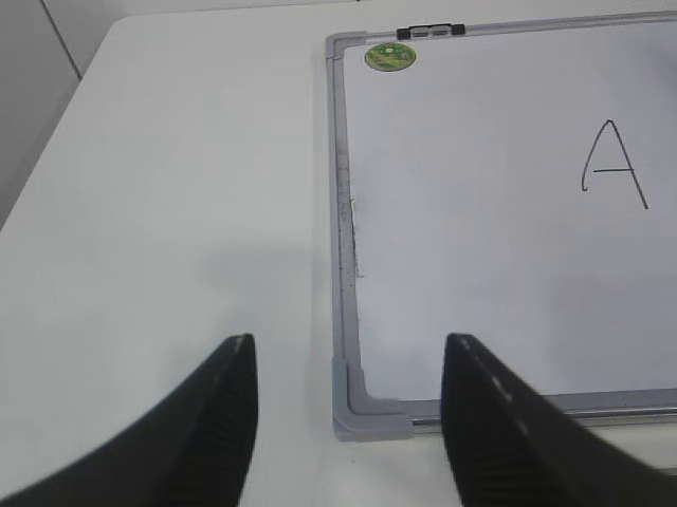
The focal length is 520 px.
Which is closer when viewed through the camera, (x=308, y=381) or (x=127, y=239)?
(x=308, y=381)

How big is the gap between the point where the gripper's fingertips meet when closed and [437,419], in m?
0.213

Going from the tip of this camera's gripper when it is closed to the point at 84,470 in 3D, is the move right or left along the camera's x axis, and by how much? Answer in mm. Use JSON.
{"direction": "left", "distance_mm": 36}

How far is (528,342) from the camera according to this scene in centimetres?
34.2

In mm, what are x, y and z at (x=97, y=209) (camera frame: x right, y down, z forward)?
(-210, -23, 457)

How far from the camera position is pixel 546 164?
0.446 m

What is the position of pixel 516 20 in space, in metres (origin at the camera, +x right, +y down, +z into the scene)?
(0.206, -0.250, 0.607)

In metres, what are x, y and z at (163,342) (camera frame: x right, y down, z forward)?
(-0.123, 0.075, 0.367)

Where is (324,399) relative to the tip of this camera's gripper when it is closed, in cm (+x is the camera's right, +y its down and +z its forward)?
(-1.2, 6.9, 21.2)

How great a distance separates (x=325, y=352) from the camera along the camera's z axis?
353 mm

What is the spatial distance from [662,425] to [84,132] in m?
0.544

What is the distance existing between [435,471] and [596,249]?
20.2cm

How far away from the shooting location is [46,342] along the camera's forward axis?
37.3cm

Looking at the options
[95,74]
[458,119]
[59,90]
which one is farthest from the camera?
[59,90]

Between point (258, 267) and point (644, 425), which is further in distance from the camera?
point (258, 267)

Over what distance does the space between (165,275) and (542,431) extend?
0.366 m

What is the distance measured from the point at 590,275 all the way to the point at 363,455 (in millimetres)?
204

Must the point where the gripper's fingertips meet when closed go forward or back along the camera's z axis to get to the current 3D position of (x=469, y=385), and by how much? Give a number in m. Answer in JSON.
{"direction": "back", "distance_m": 0.023}

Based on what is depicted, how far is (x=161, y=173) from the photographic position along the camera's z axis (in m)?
0.482

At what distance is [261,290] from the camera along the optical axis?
390 mm

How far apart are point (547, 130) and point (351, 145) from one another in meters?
0.177

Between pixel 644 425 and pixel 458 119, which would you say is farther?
pixel 458 119

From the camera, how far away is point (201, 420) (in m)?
0.082

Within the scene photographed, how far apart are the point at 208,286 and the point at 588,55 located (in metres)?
0.448

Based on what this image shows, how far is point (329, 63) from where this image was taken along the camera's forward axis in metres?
0.570

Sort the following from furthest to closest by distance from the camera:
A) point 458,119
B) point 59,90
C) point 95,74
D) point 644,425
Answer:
point 59,90 → point 95,74 → point 458,119 → point 644,425

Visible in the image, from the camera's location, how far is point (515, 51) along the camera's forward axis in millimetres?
559
